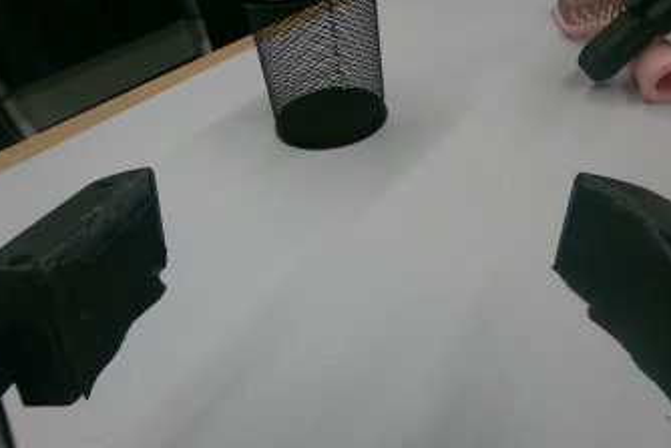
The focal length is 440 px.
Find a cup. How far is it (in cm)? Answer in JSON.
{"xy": [310, 3], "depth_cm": 23.6}
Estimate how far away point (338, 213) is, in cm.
24.2
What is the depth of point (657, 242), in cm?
6.7
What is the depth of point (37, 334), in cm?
6.7
